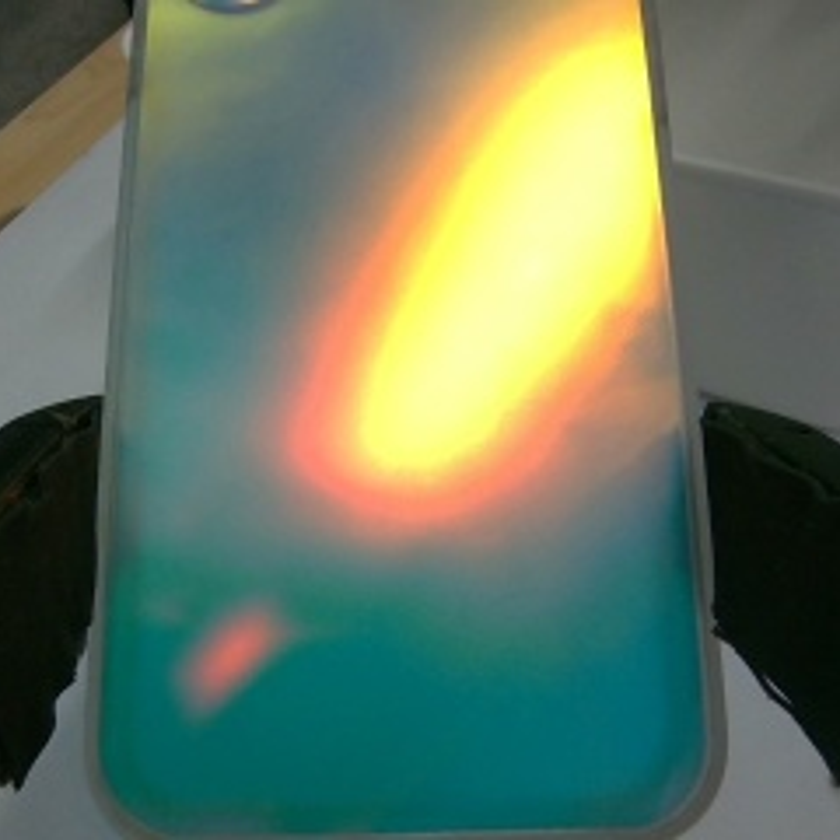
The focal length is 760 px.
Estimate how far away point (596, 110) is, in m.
0.090
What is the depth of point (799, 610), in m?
0.070
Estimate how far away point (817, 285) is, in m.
0.196
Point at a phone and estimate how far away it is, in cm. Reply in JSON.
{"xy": [404, 649], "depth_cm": 7.6}
